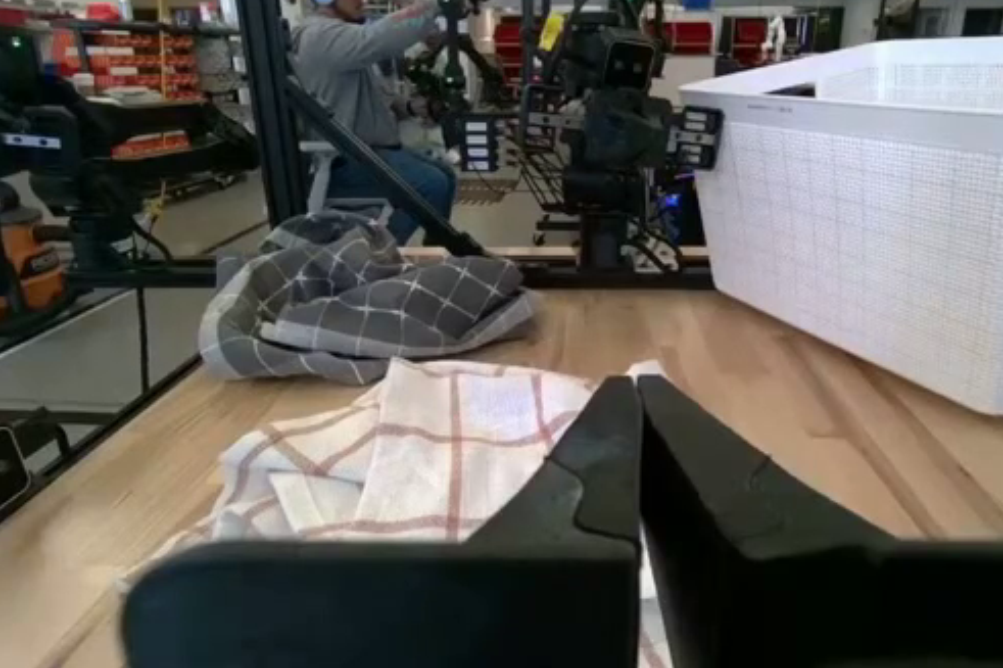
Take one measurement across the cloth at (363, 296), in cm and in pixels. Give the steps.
Actual span ≈ 27.8 cm
Edges: (221, 290), (533, 305)
Span in pixels = √((533 - 221)² + (305 - 290)²) = 312 px
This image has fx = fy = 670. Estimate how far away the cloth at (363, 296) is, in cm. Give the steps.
Distance = focal length × actual span / span in pixels = 670 × 27.8 / 312 = 59.7 cm
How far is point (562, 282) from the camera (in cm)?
73.8
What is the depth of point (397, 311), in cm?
60.0
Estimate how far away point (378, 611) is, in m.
0.035
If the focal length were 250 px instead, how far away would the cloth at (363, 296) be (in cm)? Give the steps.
Distance = focal length × actual span / span in pixels = 250 × 27.8 / 312 = 22.3 cm
